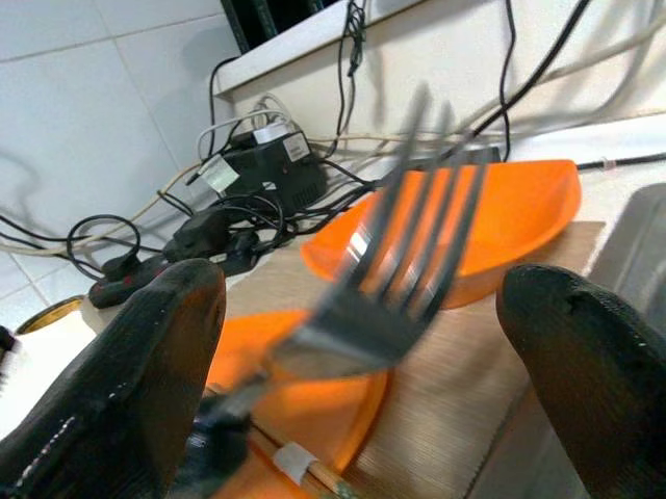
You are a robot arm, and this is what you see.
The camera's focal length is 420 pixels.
Give the depth of the surface at (403,376) relative to the camera.
about 24.4 cm
Could you estimate how far the surface at (110,130) is from the camera?
about 65.8 cm
Do you think the surface at (295,450) or the surface at (49,206) is closer to the camera?
the surface at (295,450)
Is the surface at (497,146) further away from the camera than the surface at (444,361)? Reply YES or NO.
YES
How far is it from the surface at (444,361) over to the surface at (110,130)?
about 64.3 cm
